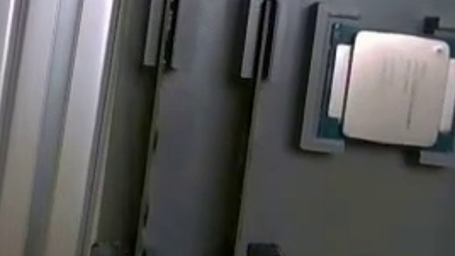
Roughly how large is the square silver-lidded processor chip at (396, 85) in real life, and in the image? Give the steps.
Real span ≈ 4.2 cm
Edge pixels: (390, 142), (403, 34)
Span in pixels = √((403 − 390)² + (142 − 34)²) = 109 px
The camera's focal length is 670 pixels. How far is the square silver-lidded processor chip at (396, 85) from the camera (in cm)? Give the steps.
Distance = focal length × real span ÷ span in pixels = 670 × 4.2 ÷ 109 = 25.8 cm
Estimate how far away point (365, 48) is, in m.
0.255
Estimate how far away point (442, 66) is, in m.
0.256
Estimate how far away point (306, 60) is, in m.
0.267
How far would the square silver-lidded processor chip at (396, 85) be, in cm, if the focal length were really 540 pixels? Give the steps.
Distance = focal length × real span ÷ span in pixels = 540 × 4.2 ÷ 109 = 20.8 cm
